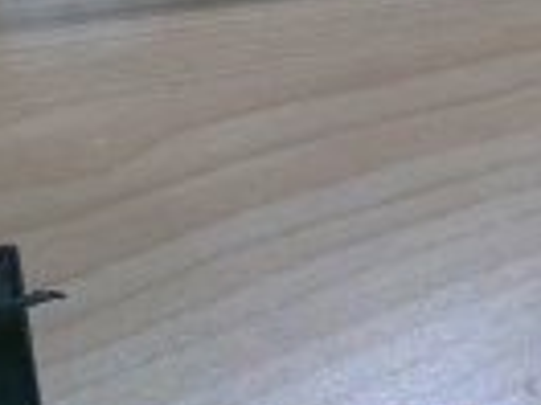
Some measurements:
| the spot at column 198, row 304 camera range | 156 mm |
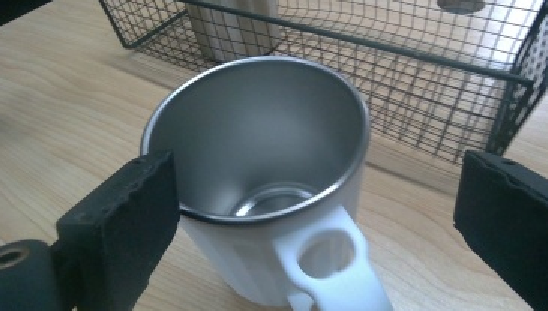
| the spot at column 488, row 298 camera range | 167 mm |
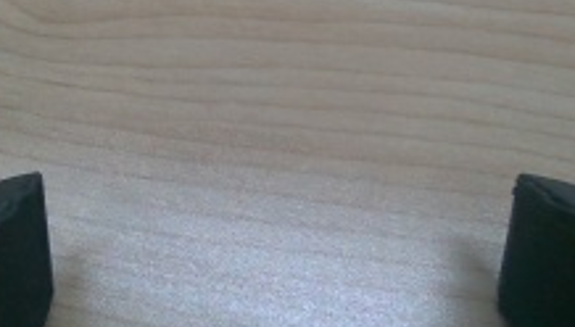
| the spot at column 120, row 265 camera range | 105 mm |
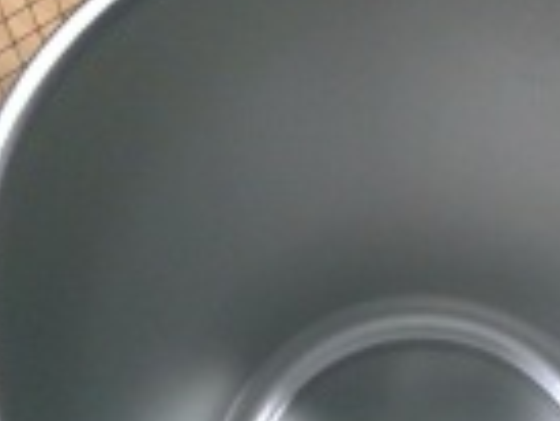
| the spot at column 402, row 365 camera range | 116 mm |
